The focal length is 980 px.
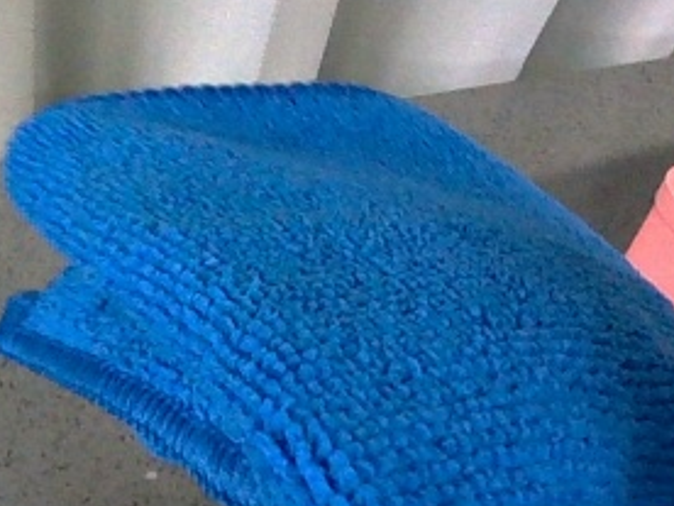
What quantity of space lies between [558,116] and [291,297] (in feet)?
1.741

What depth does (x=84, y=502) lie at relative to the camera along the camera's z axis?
15.31 inches

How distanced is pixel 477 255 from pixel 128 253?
3.7 cm

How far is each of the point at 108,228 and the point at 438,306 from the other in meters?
0.035

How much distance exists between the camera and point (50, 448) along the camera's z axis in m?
0.402

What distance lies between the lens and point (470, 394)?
86mm

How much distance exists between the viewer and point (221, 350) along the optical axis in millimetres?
86

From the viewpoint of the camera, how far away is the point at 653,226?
415mm

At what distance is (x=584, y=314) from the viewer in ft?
0.337

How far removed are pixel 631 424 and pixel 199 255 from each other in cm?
4.6

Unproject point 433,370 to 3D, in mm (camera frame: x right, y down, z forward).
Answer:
(9, 11, 88)

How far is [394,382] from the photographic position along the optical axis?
8.5cm

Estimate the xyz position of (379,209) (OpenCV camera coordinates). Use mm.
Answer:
(5, -5, 114)

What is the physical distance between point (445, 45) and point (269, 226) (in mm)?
491

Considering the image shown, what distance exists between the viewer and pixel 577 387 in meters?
0.094

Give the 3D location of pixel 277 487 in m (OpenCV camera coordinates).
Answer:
(-0.005, 0.019, 0.076)

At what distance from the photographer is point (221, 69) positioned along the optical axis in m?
0.506
